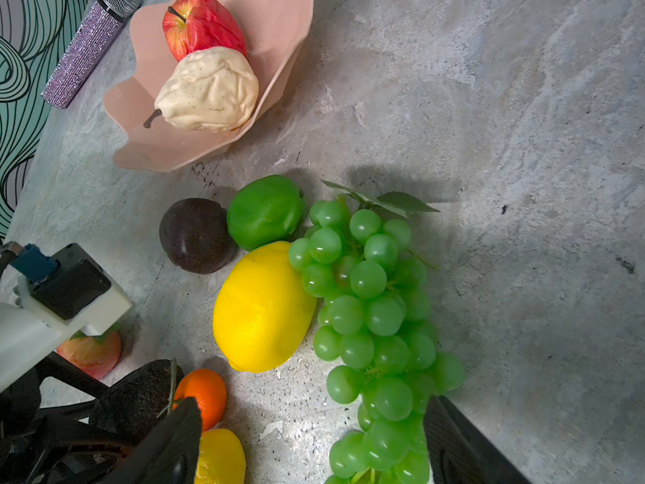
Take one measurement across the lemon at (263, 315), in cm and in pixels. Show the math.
Actual span ≈ 6.7 cm
Endpoints: (238, 262), (285, 361)
Apparent span = √((285 − 238)² + (361 − 262)²) = 110 px
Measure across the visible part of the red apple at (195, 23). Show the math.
Actual span ≈ 6.8 cm
Endpoints: (162, 26), (234, 20)
Apparent span = √((234 − 162)² + (26 − 20)²) = 72 px
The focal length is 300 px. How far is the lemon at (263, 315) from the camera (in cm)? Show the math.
Depth = focal length × actual span / apparent span = 300 × 6.7 / 110 = 18.3 cm
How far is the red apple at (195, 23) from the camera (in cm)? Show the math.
Depth = focal length × actual span / apparent span = 300 × 6.8 / 72 = 28.3 cm
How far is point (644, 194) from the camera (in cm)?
15.3
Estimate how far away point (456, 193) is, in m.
0.196
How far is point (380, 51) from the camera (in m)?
0.251
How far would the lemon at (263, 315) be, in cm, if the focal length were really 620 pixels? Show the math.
Depth = focal length × actual span / apparent span = 620 × 6.7 / 110 = 37.8 cm
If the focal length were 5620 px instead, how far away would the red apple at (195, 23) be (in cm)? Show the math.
Depth = focal length × actual span / apparent span = 5620 × 6.8 / 72 = 530.8 cm
